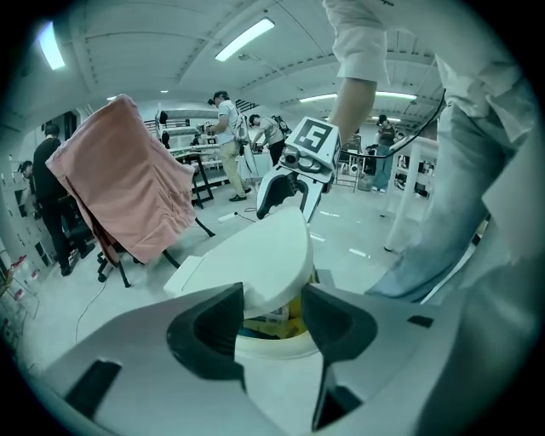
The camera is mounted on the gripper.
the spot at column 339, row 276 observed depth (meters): 0.627
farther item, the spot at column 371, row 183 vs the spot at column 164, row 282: spot at column 371, row 183
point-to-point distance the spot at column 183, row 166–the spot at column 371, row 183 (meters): 2.775
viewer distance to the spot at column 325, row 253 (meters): 0.808
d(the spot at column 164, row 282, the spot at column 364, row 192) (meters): 2.756
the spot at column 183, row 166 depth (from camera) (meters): 0.617
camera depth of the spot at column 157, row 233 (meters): 0.441
